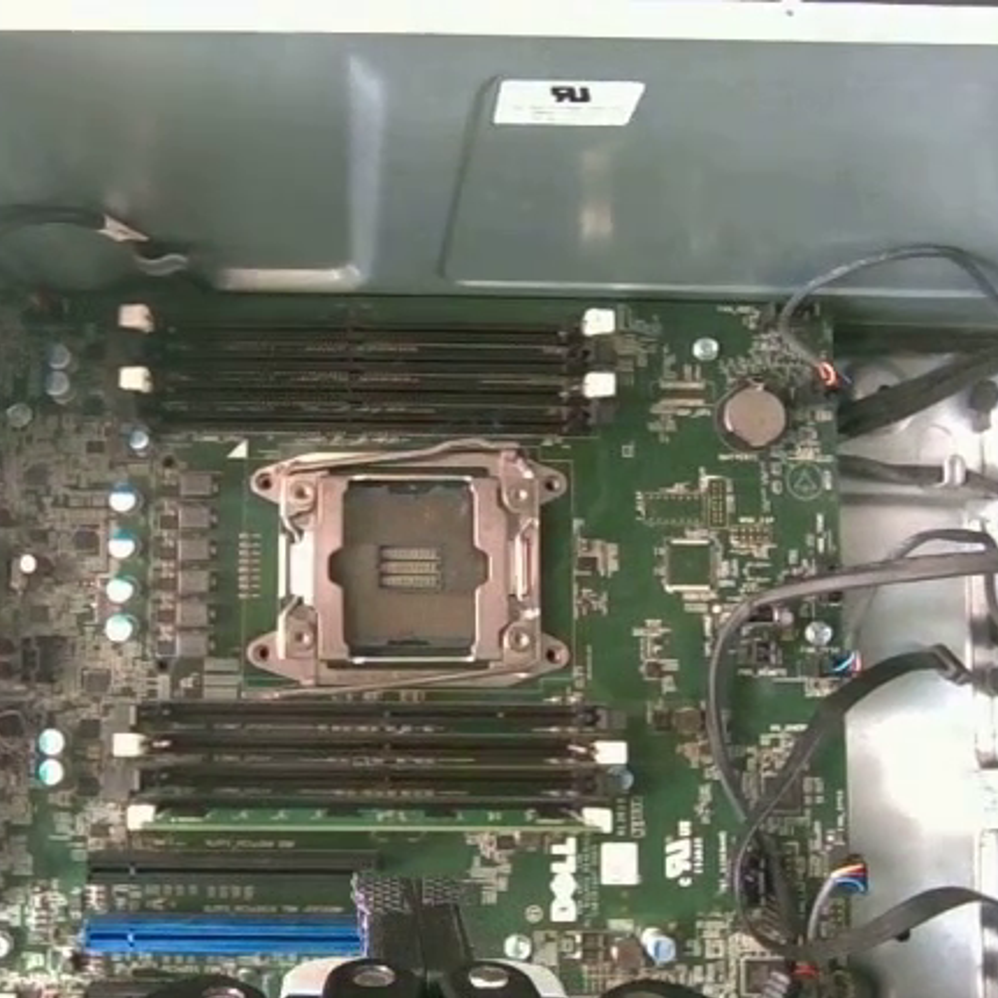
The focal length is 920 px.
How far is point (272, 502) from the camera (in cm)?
30.2
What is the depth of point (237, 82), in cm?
19.4
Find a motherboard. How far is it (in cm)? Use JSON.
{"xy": [346, 590], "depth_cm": 29.7}
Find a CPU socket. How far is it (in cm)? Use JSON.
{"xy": [407, 567], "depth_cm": 29.9}
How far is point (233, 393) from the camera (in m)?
0.30
